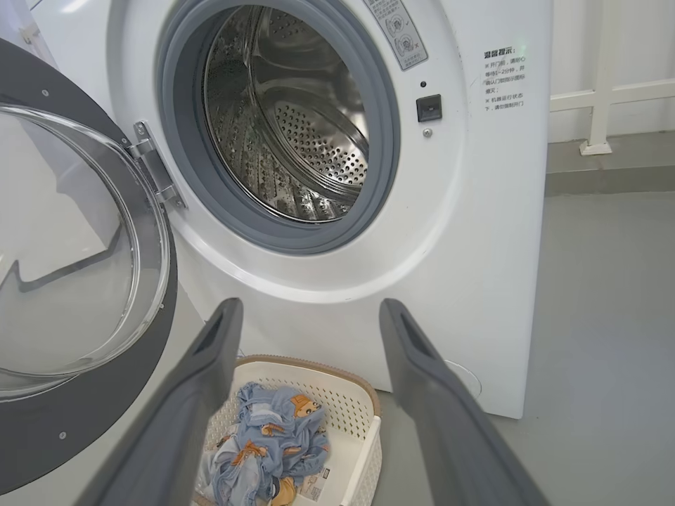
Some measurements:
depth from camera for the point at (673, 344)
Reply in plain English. The point at (673, 344) appears at a camera distance of 22.1 inches.
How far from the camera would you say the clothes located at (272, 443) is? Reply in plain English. The distance from the camera to the clothes located at (272, 443) is 17.6 inches.
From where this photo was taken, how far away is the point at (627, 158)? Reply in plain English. Looking through the camera, the point at (627, 158) is about 36.6 inches away.
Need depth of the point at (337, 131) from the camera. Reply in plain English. Looking through the camera, the point at (337, 131) is about 25.9 inches away.
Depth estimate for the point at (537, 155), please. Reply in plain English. From where the picture was taken, the point at (537, 155) is about 11.5 inches away.
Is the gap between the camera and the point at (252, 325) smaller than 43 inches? yes
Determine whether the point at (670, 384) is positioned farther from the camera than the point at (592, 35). no
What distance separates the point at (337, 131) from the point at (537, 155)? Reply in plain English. The distance of the point at (337, 131) from the point at (537, 155) is about 16.8 inches.
